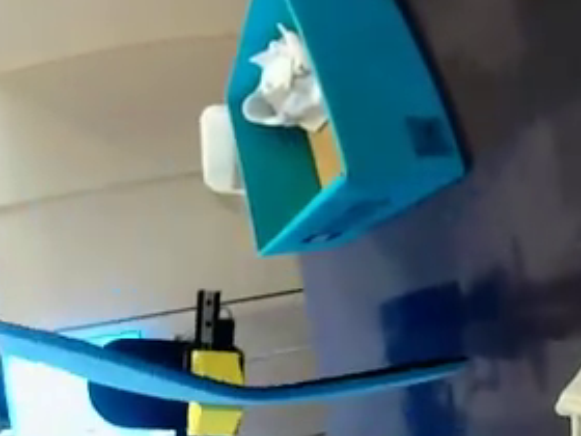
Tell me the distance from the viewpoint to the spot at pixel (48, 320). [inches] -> About 69.6 inches from the camera.
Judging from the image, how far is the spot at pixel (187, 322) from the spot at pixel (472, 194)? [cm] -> They're about 175.8 centimeters apart.
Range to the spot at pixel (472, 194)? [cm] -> Estimated at 42.1 centimeters.
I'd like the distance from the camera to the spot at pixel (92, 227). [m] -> It's about 1.914 meters away.
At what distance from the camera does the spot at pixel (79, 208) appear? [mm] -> About 1911 millimeters.
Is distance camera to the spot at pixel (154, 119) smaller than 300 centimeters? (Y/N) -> Y
